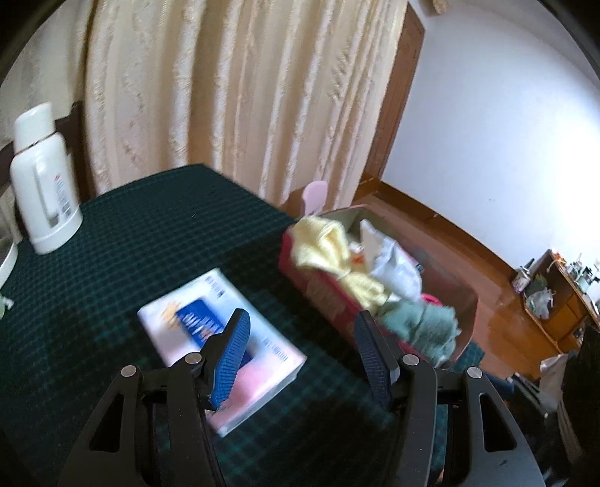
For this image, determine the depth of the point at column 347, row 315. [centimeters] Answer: The depth is 22.4 centimeters.
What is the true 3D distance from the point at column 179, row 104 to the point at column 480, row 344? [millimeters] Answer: Best guess: 2002 millimeters.
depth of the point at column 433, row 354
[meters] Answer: Depth: 0.166 meters.
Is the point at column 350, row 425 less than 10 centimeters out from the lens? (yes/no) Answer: No
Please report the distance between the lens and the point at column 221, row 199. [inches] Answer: It's roughly 16.1 inches from the lens.
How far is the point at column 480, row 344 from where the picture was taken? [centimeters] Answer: About 115.6 centimeters from the camera.
